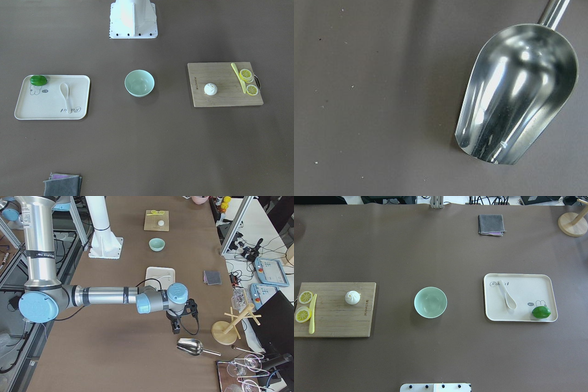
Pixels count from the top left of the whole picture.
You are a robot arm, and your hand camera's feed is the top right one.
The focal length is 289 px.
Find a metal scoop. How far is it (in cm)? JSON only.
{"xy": [517, 94], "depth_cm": 29.6}
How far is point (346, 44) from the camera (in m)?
0.337
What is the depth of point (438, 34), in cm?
33.1
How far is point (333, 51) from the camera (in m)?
0.337
